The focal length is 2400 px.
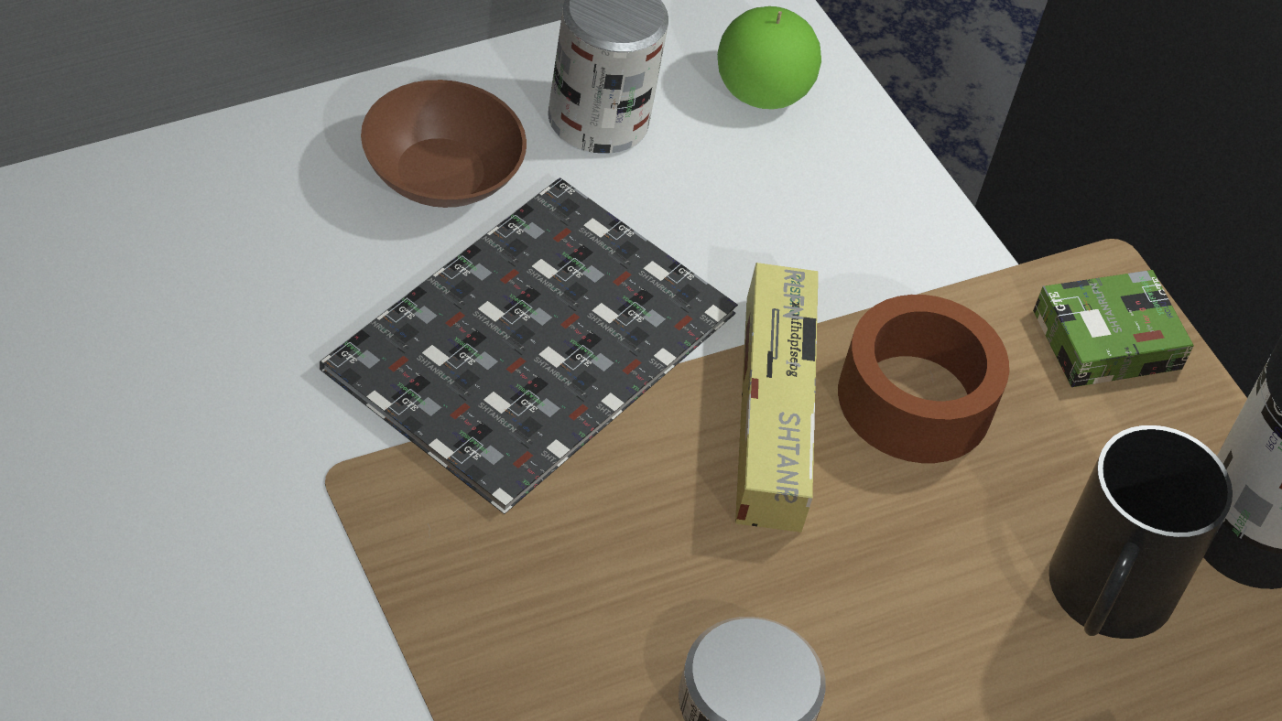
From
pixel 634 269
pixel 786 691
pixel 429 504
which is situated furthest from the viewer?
pixel 634 269

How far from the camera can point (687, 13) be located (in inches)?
72.09

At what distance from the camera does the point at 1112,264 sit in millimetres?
1721

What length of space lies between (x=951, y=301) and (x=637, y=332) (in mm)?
212

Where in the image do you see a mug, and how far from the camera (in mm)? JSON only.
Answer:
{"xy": [1130, 556], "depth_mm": 1434}

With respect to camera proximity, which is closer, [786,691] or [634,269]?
[786,691]

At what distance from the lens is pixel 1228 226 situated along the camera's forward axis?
6.569 ft

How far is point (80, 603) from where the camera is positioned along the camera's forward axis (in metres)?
1.435

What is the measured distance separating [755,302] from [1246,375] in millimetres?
622

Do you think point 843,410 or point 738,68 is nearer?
point 843,410

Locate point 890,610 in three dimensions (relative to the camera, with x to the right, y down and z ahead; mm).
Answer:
(157, 157, 1507)

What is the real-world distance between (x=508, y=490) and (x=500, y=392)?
7.9 cm

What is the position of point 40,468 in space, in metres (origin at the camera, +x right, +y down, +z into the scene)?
(-0.374, 0.067, 1.492)

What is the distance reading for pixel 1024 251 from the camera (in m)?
2.293

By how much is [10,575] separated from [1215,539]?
75.7 centimetres

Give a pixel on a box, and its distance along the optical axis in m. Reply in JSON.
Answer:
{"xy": [777, 399], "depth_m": 1.552}

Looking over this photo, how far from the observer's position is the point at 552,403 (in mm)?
1563

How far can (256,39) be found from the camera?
166.9 cm

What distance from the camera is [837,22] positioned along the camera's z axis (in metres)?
3.111
